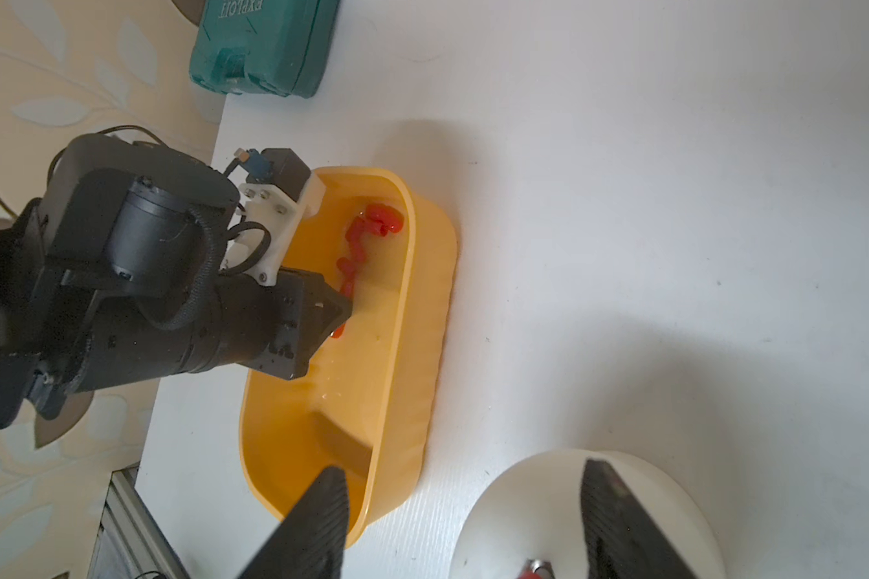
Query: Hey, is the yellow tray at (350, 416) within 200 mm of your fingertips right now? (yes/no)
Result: No
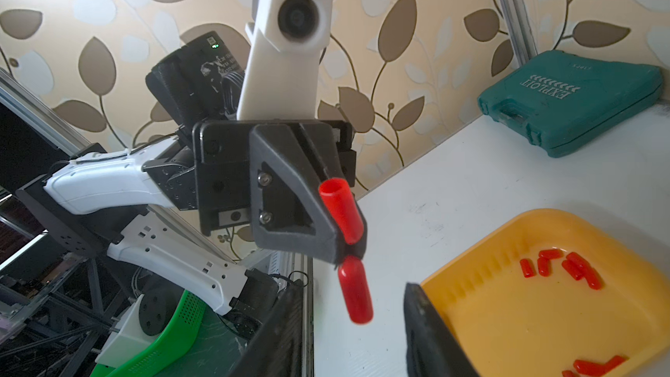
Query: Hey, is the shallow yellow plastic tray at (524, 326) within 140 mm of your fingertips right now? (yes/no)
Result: No
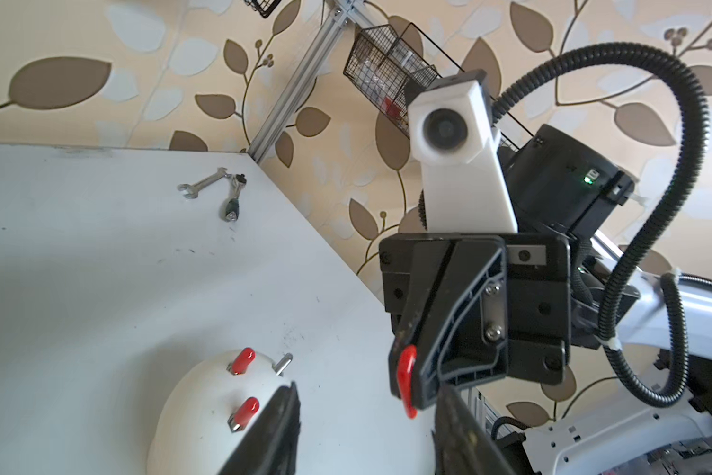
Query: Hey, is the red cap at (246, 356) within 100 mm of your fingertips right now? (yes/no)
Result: No
